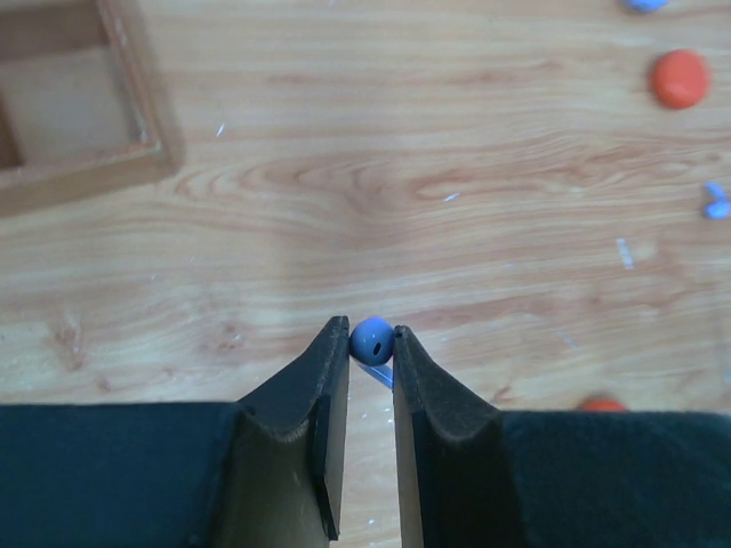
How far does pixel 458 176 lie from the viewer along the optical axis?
32.9 centimetres

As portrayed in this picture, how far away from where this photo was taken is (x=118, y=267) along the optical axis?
269 millimetres

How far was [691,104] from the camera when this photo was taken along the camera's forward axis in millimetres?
373

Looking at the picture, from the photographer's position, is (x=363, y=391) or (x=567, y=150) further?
(x=567, y=150)

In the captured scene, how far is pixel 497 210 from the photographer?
13.19 inches

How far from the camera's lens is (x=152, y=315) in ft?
0.89

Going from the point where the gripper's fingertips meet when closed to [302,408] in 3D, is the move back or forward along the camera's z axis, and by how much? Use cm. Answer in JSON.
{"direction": "back", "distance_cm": 7.1}

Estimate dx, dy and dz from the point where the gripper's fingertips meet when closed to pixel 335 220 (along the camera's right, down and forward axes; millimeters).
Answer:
(-25, -57, 155)

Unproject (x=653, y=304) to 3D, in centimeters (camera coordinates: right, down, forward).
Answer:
(23.1, 2.2, 36.4)

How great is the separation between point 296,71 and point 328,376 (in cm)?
26.9

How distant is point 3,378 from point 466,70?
1.197ft

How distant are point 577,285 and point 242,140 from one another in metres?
0.27

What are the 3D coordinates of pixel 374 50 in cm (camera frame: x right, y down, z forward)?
(0.1, -16.5, 32.1)

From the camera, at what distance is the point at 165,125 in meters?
0.28

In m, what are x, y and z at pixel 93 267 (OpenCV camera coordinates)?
(-0.168, -0.006, 0.266)

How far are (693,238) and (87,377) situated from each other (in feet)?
1.54

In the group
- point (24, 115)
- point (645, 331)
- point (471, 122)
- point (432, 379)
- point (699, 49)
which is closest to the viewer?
point (432, 379)

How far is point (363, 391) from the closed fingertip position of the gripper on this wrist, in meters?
0.16

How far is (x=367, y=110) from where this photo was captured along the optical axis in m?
0.32

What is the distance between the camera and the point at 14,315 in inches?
10.00

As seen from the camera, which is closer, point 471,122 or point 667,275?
point 471,122

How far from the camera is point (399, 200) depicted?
12.46 inches

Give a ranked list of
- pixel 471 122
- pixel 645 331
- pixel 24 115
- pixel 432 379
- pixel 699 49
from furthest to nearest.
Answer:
pixel 699 49
pixel 645 331
pixel 471 122
pixel 24 115
pixel 432 379

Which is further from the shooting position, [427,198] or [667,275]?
[667,275]

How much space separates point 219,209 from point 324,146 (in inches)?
3.25

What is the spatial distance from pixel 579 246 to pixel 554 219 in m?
0.03

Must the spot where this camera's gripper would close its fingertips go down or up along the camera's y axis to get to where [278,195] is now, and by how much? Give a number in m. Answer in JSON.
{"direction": "up", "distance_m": 0.073}
